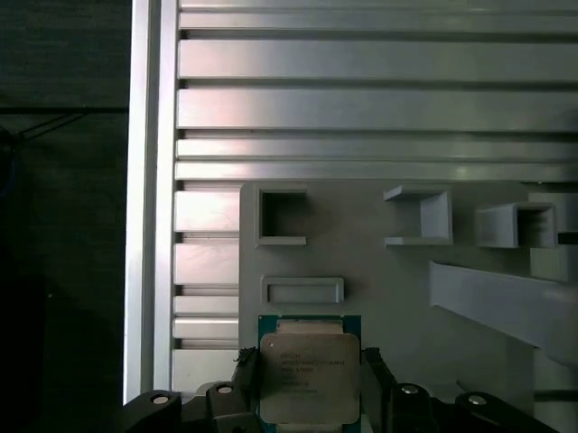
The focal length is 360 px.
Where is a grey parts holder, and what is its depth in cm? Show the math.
Position in the image: (512, 225)
Endpoints: (517, 203), (517, 247)
Size in the image = 247 - 203 = 44 px
Actual size ~ 2.8 cm
Distance from the camera = focal length * actual size / size in the image = 360 * 2.8 / 44 = 22.9 cm
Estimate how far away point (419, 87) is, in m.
0.278
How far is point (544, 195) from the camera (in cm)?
27.5
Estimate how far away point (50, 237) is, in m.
1.106
